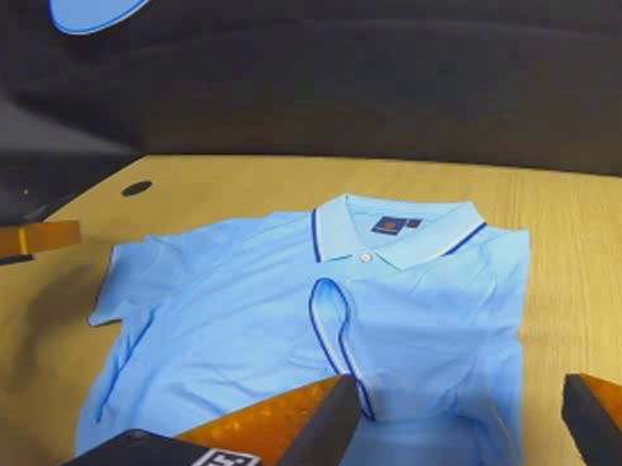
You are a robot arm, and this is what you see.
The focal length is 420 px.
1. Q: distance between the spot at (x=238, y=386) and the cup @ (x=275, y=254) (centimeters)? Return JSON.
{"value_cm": null}
2. Locate a light-blue shirt and estimate the distance from the camera (centimeters). Return JSON.
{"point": [420, 315], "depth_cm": 31.0}
